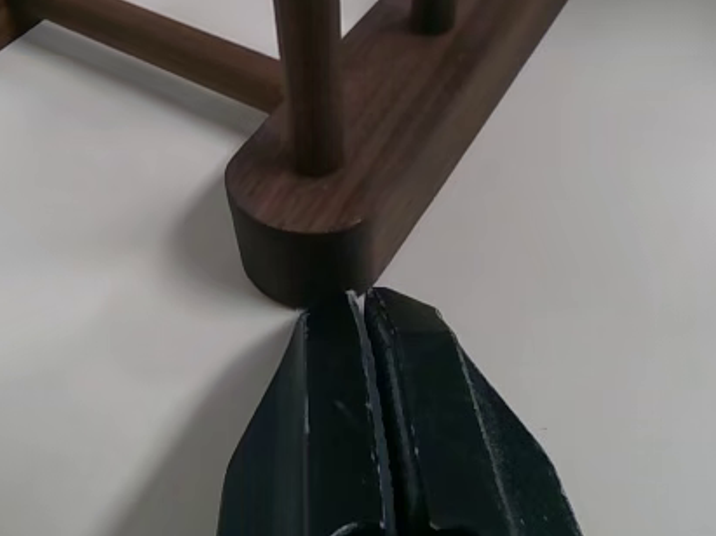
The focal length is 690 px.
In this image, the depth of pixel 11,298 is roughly eleven centimetres.
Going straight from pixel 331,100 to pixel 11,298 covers six centimetres.
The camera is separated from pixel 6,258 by eleven centimetres.
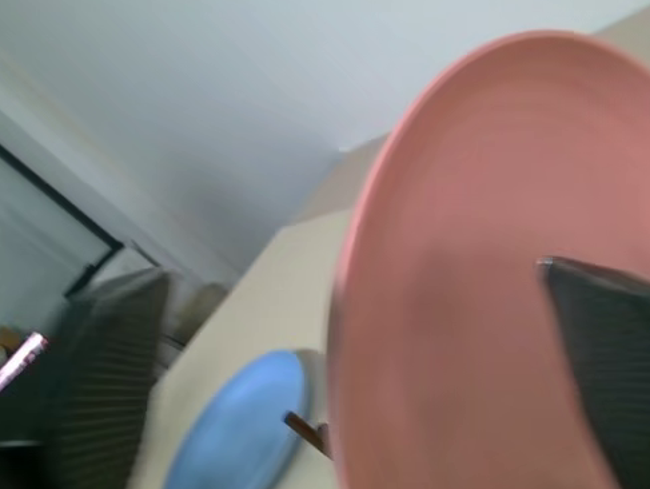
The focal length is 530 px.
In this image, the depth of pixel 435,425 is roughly eleven centimetres.
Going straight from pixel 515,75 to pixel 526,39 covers one centimetre.
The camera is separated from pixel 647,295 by eight centimetres.
